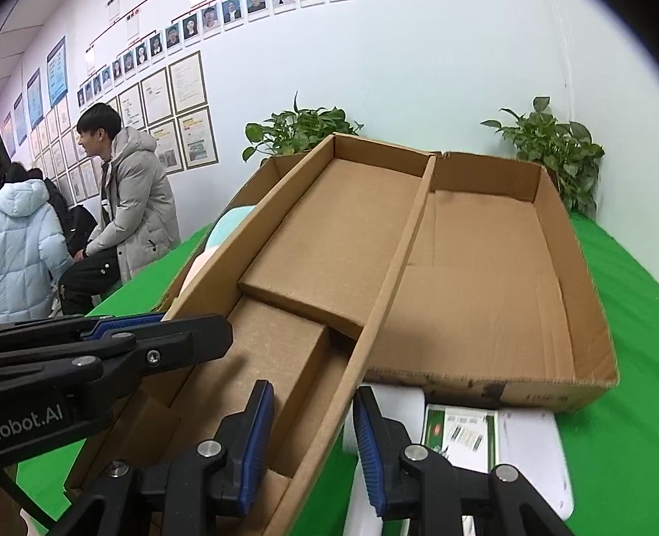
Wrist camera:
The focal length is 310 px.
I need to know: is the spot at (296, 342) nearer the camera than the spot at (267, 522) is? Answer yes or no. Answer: No.
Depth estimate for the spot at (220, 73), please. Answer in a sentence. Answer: The estimated depth of the spot at (220, 73) from the camera is 1256 mm.
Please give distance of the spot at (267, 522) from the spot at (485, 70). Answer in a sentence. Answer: The spot at (267, 522) and the spot at (485, 70) are 1369 mm apart.
